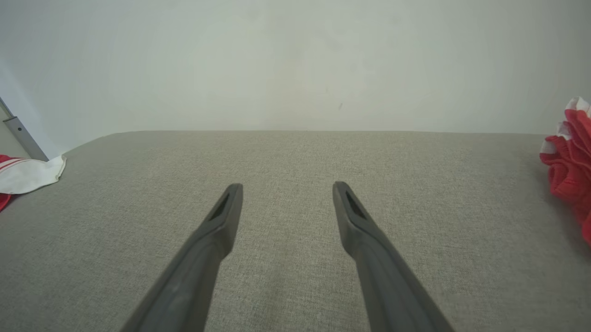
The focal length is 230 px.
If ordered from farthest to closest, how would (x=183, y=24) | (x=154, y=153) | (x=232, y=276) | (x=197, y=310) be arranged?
(x=183, y=24) > (x=154, y=153) > (x=232, y=276) > (x=197, y=310)

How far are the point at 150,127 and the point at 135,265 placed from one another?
2.081 feet

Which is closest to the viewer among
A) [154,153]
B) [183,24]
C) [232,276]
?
[232,276]

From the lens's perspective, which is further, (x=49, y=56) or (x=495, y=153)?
(x=49, y=56)

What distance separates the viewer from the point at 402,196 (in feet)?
0.751

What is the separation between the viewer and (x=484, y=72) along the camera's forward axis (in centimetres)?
43.4

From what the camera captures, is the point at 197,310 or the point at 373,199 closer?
the point at 197,310

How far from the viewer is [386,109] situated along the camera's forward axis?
0.521 metres

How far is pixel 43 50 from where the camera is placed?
25.61 inches

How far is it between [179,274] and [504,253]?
22.1 cm

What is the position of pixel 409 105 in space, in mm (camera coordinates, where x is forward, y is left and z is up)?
(503, -258, 134)

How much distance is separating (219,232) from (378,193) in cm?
19.1

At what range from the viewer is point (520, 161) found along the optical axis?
10.41 inches

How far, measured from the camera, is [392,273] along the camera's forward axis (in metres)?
0.062

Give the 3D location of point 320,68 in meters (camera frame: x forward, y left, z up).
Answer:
(0.506, -0.060, 0.218)

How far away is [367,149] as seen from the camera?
323mm

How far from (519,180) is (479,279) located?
0.496 feet

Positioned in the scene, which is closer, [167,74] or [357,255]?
[357,255]

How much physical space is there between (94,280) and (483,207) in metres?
0.357

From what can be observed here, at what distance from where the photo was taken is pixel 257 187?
26.3cm

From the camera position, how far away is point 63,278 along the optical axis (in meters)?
0.195

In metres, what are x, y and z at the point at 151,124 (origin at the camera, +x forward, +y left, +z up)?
(0.704, 0.447, 0.127)

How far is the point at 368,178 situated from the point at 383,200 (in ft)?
0.128
